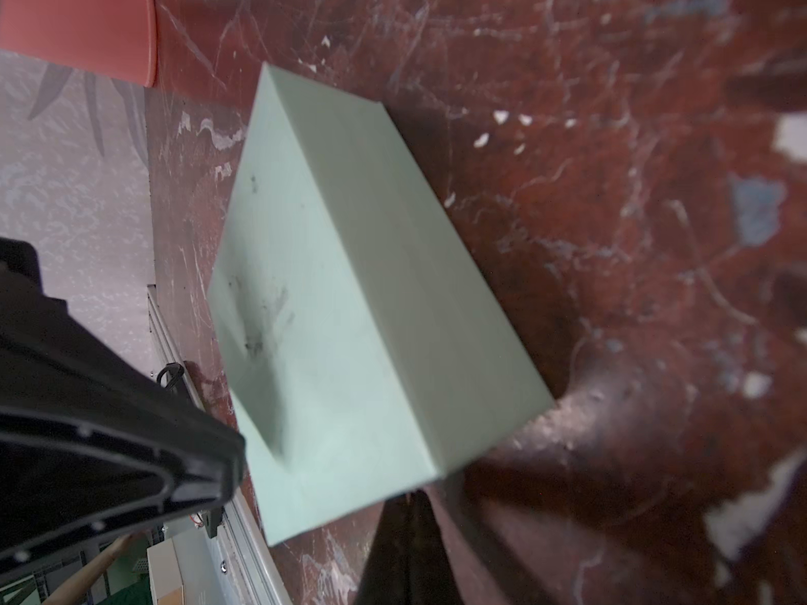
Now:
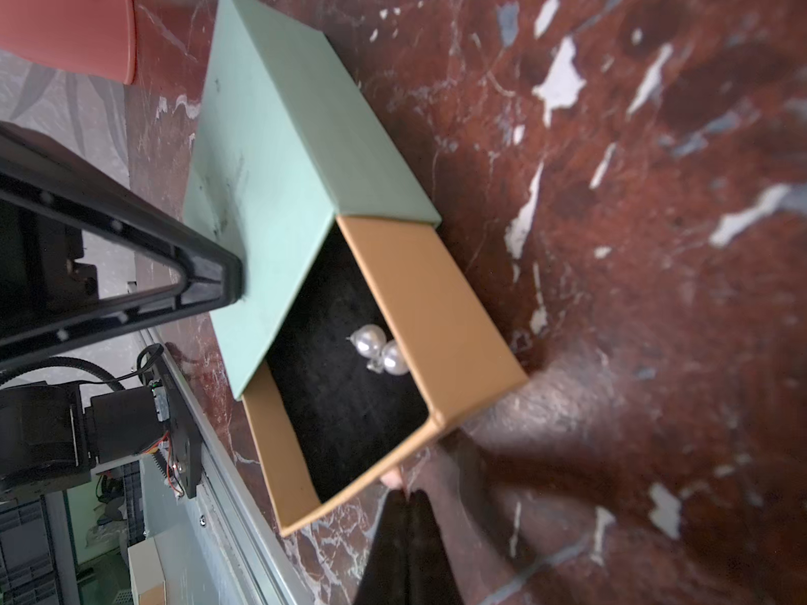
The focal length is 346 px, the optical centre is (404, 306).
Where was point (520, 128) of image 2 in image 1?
[760, 378]
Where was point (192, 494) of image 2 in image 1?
[212, 533]
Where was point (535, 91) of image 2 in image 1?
[806, 337]
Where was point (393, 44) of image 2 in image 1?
[514, 163]
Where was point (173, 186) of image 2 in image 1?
[196, 212]
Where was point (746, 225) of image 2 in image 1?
out of view
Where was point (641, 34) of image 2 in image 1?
out of view
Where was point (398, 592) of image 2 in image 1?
on the gripper
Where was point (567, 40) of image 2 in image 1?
out of view
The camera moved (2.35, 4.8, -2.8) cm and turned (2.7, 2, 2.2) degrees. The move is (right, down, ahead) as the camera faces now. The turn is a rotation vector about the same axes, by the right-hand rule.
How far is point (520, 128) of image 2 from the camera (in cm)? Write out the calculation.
In image 1: (760, 378)
Lens distortion: small, but non-square pixels can throw off triangulation
Depth ≈ 7.9 cm
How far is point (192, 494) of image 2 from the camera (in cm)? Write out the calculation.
In image 1: (212, 533)
Lens distortion: small, but non-square pixels can throw off triangulation
Depth ≈ 32.3 cm
